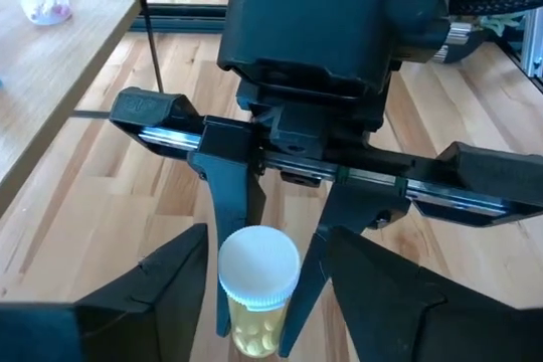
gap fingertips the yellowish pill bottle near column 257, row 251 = 1.4 centimetres.
